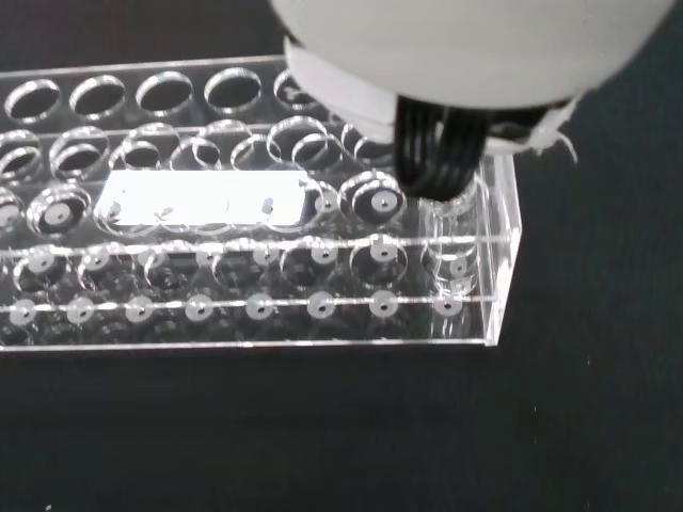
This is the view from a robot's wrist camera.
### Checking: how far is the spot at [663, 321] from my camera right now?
23 centimetres

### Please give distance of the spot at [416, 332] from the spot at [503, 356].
3 centimetres

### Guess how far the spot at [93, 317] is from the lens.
26 centimetres

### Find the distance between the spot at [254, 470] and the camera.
22 centimetres

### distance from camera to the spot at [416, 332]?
24 centimetres

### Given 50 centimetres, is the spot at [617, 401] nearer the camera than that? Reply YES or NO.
YES

